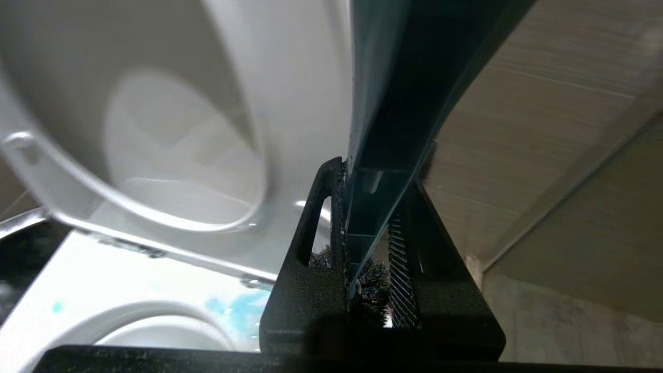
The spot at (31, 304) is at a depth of 0.430 m.
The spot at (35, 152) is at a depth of 0.361 m.
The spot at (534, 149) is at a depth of 0.557 m.
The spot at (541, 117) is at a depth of 0.510 m.
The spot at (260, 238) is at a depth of 0.361 m.
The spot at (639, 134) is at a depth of 0.470 m.
